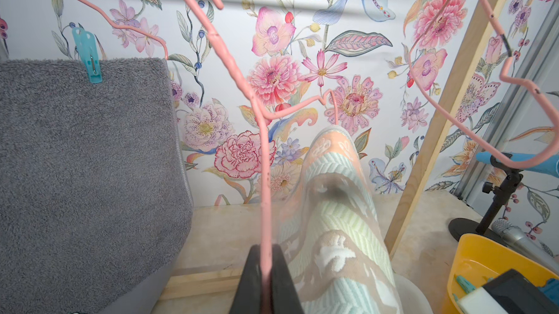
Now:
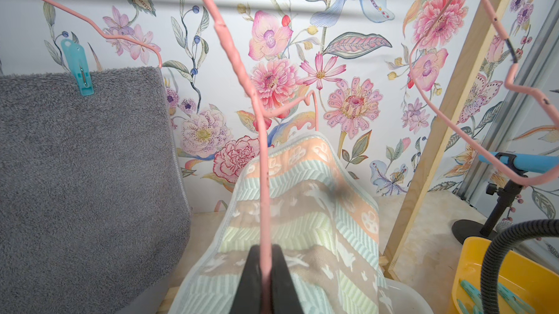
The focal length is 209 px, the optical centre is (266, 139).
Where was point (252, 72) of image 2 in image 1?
[255, 67]
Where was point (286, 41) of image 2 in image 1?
[289, 37]
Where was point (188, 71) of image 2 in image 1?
[192, 65]
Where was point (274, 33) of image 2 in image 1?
[278, 30]
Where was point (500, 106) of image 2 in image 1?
[497, 107]
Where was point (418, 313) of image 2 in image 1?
[415, 304]
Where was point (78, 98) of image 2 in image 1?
[87, 85]
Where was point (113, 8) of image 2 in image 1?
[120, 1]
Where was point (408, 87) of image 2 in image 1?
[408, 86]
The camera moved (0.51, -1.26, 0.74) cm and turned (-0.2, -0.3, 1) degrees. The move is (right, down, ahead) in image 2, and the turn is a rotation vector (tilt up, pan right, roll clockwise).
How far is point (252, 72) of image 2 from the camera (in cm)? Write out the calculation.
Same point in image 1: (255, 67)
Lens distortion: small
Without the rotation = (255, 67) rotated by (0.2, 0.3, -1) degrees = (255, 66)
Disparity in y = 66 - 72 = -6 px, too small to triangulate
Estimated depth: about 45.0 cm
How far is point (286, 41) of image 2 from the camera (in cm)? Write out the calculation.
Same point in image 1: (289, 37)
Lens distortion: small, but non-square pixels can throw off triangulation
Estimated depth: about 43.6 cm
